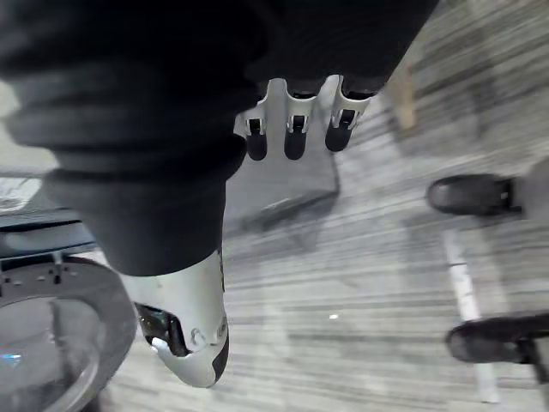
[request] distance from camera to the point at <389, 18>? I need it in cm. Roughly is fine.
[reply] It's 6 centimeters away.
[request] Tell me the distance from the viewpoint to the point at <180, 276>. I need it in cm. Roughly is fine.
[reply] Somewhere near 7 centimeters.
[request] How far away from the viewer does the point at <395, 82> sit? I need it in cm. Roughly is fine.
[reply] Roughly 51 centimeters from the viewpoint.
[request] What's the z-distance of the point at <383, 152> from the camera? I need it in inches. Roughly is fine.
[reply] I'd estimate 21 inches.
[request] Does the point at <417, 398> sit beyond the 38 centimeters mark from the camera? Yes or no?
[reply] Yes.
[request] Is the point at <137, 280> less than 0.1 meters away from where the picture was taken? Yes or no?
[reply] Yes.
